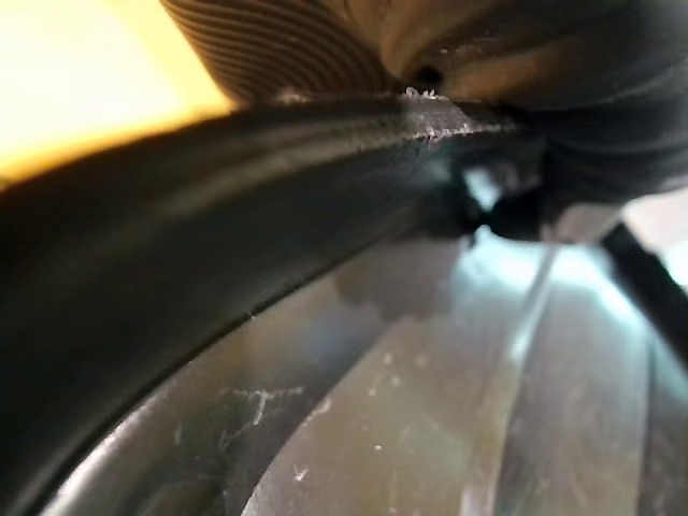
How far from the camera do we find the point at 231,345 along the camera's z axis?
6.2 centimetres

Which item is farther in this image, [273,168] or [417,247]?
[417,247]

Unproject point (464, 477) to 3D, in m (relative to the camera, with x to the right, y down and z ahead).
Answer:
(0.035, 0.066, 0.103)

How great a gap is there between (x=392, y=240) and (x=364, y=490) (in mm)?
67

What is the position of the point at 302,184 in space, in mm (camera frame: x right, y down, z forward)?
(-7, -11, 42)

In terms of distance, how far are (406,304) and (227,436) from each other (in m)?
0.054

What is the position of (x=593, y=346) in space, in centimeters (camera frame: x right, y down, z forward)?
(10.2, 3.3, 13.8)

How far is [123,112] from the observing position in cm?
14.9

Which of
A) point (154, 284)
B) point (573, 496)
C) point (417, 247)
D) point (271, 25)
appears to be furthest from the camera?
point (573, 496)

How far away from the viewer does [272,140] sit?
0.038m

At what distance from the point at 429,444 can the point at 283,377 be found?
0.056 metres

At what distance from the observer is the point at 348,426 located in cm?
8.7

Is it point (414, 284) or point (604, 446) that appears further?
point (604, 446)

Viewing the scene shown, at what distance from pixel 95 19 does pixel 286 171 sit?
18.4cm

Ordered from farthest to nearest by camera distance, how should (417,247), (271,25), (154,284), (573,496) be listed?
(573,496), (417,247), (271,25), (154,284)

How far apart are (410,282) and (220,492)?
0.065 metres

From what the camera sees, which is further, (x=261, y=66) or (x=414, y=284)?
(x=414, y=284)

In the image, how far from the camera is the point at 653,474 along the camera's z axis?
0.392ft

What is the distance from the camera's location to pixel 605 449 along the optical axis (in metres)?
0.124

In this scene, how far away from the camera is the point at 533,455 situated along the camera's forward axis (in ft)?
0.382

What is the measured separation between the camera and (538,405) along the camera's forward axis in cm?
12.3

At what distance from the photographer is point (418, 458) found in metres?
0.097

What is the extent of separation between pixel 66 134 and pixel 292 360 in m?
0.145
